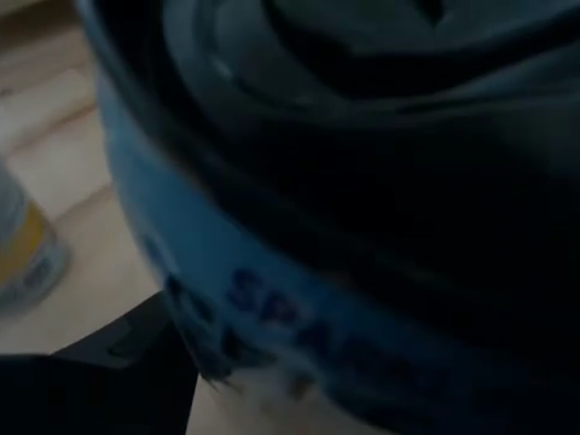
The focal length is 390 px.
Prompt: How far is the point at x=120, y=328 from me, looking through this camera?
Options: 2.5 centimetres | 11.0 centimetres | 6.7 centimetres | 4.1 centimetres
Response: 6.7 centimetres

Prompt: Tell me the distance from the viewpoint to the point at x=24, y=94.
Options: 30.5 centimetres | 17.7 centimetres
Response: 30.5 centimetres

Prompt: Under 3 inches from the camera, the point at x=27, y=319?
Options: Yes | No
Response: No

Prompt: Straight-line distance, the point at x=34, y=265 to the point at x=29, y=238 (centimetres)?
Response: 1.5 centimetres.

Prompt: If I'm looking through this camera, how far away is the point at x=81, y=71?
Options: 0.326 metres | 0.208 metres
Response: 0.326 metres

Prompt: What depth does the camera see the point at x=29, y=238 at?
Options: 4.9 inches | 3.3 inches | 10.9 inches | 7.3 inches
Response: 7.3 inches

